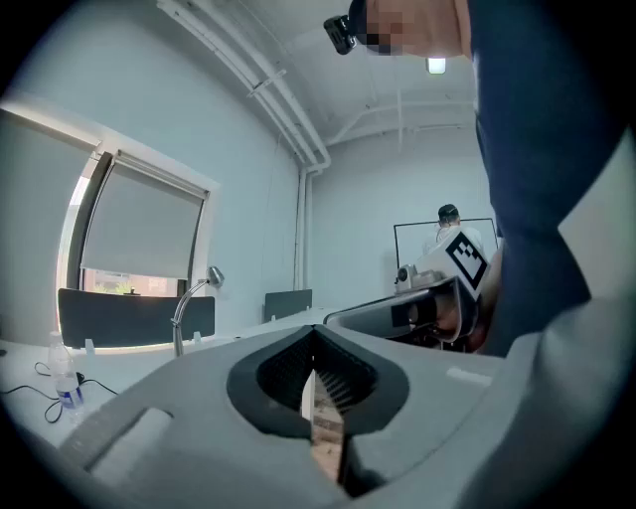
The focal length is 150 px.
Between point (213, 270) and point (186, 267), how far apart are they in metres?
0.704

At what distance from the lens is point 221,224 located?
36.63 inches

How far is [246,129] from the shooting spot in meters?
1.137

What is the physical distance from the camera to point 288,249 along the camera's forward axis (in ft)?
5.558

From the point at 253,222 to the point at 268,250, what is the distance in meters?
0.297

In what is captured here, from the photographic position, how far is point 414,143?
6.110ft

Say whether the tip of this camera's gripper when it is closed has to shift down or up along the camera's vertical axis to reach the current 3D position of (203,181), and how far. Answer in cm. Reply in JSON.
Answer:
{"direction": "up", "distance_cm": 56.1}

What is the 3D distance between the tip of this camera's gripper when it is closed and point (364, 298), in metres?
1.793

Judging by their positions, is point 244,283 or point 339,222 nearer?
point 244,283

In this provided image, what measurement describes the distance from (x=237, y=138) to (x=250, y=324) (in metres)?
1.588

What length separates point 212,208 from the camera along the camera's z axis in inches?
35.40

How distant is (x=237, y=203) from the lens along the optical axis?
1067 mm

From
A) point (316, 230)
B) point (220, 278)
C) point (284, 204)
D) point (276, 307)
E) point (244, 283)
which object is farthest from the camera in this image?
point (316, 230)

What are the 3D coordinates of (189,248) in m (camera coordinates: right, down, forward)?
(-0.908, -0.035, 0.882)

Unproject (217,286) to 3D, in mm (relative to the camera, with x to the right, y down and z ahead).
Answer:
(-340, 116, 453)

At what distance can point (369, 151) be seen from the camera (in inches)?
83.24

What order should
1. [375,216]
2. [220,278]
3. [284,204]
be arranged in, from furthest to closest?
[375,216] → [284,204] → [220,278]

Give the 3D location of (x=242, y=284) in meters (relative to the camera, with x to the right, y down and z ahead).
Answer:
(-0.563, 0.244, 1.067)

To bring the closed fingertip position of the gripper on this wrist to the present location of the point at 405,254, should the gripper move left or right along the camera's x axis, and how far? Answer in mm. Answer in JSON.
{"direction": "right", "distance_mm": 934}

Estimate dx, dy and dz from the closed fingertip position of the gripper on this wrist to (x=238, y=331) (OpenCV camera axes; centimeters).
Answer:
(-54.2, 48.8, 78.6)

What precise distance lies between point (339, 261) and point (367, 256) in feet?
1.183

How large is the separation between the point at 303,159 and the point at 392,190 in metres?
1.338

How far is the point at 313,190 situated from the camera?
2.294m

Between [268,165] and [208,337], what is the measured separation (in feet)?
5.338

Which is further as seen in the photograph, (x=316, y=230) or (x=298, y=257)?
(x=316, y=230)

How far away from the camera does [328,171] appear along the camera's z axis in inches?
89.85

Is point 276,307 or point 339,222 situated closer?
point 276,307
